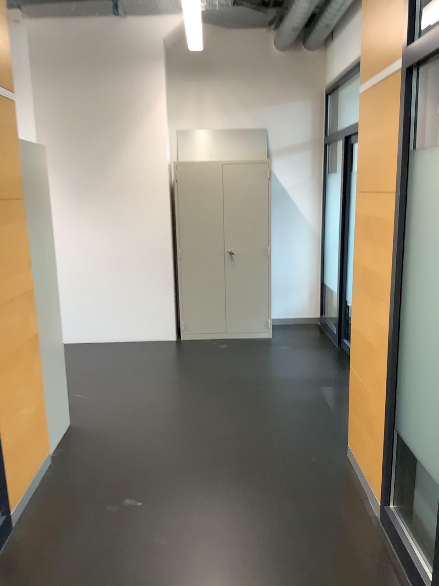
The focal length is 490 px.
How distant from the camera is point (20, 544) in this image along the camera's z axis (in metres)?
2.26

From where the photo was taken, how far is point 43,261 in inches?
116

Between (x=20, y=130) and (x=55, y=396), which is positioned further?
(x=55, y=396)

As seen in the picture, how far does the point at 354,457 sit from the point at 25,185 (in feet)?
7.73

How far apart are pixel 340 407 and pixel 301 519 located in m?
1.30

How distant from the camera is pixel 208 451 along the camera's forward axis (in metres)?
3.03

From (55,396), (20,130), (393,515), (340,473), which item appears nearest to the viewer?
(393,515)

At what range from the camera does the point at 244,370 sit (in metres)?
4.38

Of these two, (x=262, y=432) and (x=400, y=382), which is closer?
(x=400, y=382)

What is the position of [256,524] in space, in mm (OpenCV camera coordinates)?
(182, 1151, 2365)

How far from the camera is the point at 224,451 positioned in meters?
3.03

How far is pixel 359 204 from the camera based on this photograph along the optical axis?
2.59 metres

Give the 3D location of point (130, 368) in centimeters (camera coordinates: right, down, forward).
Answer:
(-81, 75, 448)

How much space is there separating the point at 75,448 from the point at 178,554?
1.15m

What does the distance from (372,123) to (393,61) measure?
281 mm

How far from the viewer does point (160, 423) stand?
134 inches

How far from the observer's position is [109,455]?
9.82 ft

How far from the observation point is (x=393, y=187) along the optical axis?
6.82 feet

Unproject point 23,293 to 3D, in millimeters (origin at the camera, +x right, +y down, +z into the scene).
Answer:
(-1006, 33, 2508)

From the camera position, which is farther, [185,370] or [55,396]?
[185,370]

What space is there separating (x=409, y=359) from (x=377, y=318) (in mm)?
358

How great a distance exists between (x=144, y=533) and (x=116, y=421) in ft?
3.93

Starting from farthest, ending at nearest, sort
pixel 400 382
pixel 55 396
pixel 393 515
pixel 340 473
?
pixel 55 396, pixel 340 473, pixel 393 515, pixel 400 382
